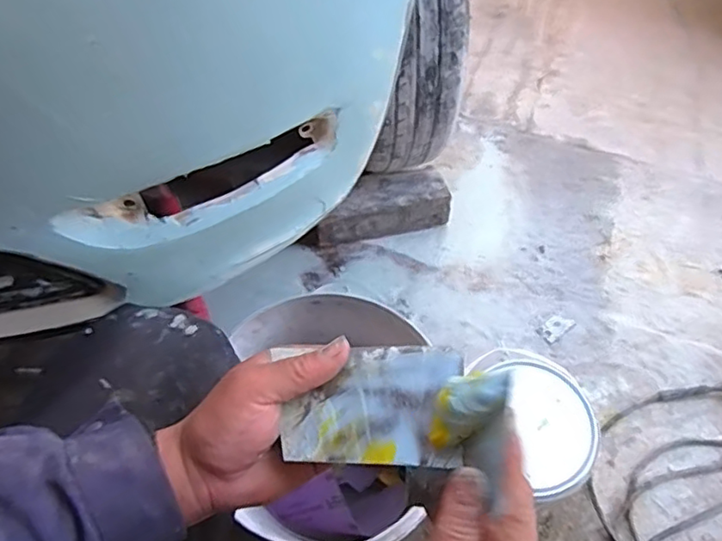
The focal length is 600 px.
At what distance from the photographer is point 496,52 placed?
126.9 cm

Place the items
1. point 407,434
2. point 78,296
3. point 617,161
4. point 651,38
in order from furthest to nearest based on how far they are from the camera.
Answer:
1. point 651,38
2. point 617,161
3. point 78,296
4. point 407,434

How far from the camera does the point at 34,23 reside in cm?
36.2

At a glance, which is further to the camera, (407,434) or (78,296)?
(78,296)

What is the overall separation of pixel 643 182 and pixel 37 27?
3.106 feet

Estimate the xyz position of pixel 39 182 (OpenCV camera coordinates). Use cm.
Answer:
(-24.2, -6.6, 45.1)

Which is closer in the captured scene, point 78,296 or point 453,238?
point 78,296

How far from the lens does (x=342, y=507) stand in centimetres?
68.2

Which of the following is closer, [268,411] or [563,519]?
[268,411]

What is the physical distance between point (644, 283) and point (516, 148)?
320mm

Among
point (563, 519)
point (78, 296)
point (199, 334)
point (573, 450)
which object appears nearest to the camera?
point (199, 334)

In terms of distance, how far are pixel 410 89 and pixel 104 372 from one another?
1.570 feet

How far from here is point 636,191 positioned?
1.02 metres

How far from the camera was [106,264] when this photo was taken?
1.757ft

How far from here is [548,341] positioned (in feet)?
2.94

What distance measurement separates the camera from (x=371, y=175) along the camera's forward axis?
37.44 inches

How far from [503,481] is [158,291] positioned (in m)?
0.40

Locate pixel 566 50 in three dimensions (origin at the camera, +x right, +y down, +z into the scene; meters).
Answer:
(0.440, -0.471, 1.284)

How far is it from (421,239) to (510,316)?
193 millimetres

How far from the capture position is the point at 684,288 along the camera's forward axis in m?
0.94

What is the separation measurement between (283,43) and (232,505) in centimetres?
34.1

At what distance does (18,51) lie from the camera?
1.221ft

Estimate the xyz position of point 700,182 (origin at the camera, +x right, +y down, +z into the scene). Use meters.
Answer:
(0.583, -0.151, 1.032)
